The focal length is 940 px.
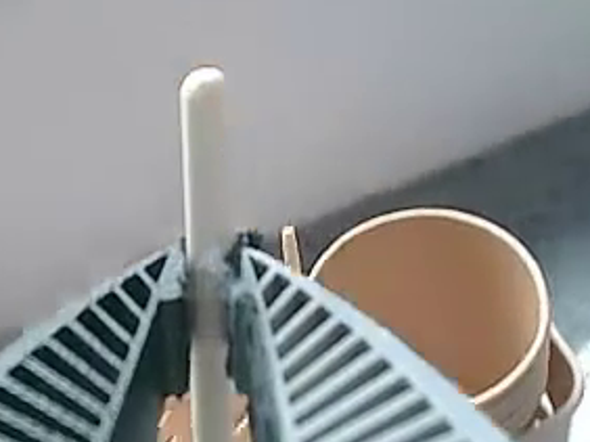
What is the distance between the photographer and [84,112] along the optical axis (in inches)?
18.57

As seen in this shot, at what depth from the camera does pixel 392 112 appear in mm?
565

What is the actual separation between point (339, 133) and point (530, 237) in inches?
4.96

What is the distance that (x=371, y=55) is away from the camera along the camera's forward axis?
0.530 meters

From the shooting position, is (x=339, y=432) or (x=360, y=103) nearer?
(x=339, y=432)

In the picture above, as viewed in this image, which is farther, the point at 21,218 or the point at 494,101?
the point at 494,101

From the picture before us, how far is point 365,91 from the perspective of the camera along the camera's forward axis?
1.789ft

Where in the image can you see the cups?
(442, 296)

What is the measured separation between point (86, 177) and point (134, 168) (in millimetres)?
27

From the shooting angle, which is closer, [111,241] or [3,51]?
[3,51]

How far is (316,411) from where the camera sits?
0.329ft

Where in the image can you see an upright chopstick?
(201, 147)

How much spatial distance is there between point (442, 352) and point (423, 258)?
1.78 inches

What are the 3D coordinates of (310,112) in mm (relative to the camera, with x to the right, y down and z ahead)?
(9, -62, 538)

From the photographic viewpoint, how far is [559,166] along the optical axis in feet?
1.988

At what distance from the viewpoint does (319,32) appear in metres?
0.504

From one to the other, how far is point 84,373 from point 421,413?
0.037 metres

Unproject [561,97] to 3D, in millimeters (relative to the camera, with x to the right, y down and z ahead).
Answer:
(172, -80, 619)

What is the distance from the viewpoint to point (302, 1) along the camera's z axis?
483mm
